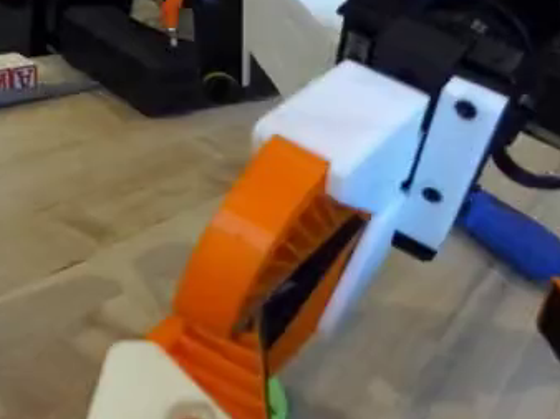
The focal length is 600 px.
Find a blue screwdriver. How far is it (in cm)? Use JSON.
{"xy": [509, 234], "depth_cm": 56.1}
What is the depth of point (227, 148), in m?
0.629
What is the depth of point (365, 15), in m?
0.201
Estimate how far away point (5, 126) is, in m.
0.555
